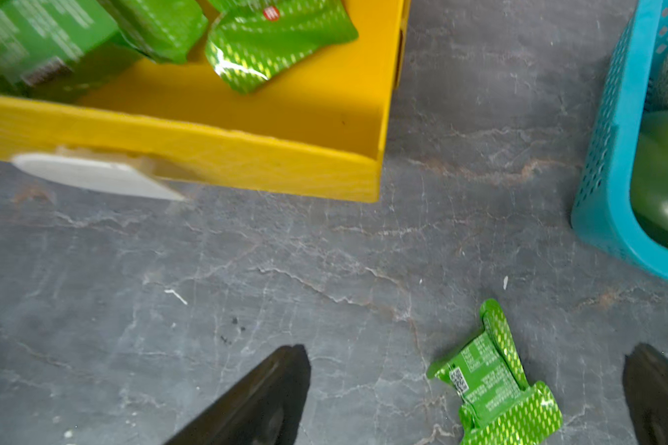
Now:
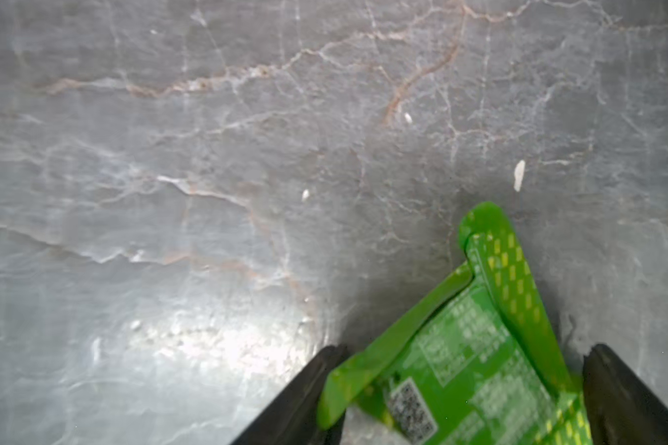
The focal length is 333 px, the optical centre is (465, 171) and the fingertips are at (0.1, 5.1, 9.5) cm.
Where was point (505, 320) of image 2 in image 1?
[497, 349]
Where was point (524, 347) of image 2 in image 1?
[506, 362]
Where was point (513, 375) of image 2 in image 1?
[500, 373]
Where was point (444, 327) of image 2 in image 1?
[472, 348]
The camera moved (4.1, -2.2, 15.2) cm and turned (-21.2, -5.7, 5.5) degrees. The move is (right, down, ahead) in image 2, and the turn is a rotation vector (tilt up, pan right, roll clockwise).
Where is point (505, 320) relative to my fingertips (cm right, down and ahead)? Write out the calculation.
Match in image 1: (497, 349)
Lens distortion: small, but non-square pixels can throw off triangulation
Depth: about 8.9 cm
Right of the camera: about 1.1 cm
Down from the camera: about 3.7 cm
From the fingertips = (right, down, depth) - fingertips = (1.1, 3.7, 8.9) - (0.1, 5.1, 9.5) = (1.0, -1.4, -0.6) cm
Between the fingers? maybe
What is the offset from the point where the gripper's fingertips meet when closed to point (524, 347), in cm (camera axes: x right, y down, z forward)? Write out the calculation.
Match in image 1: (506, 362)
Lens distortion: small, but non-square pixels can throw off triangulation
Depth: about 9.0 cm
Right of the camera: about 1.6 cm
Down from the camera: about 4.4 cm
From the fingertips = (right, down, depth) - fingertips = (1.6, 4.4, 9.0) - (0.1, 5.1, 9.5) = (1.5, -0.7, -0.5) cm
Between the fingers? yes
